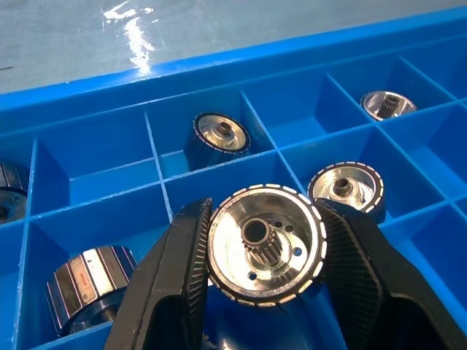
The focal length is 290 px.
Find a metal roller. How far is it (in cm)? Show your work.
Location: (266, 237)
Edges: (267, 184), (267, 306)
Size in the image = 306 - 184 = 122 px
Physical size ≈ 3.9 cm
Distance from the camera = focal length · physical size / size in the image = 290 · 3.9 / 122 = 9.3 cm
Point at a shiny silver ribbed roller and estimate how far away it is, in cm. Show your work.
Location: (217, 140)
Edges: (185, 144), (244, 129)
Size in the image = √((244 - 185)² + (144 - 129)²) = 61 px
Physical size ≈ 3.6 cm
Distance from the camera = focal length · physical size / size in the image = 290 · 3.6 / 61 = 17.1 cm
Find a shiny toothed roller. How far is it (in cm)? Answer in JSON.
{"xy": [13, 175], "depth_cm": 13.9}
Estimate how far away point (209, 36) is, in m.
0.30
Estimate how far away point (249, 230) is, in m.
0.09
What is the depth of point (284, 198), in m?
0.10
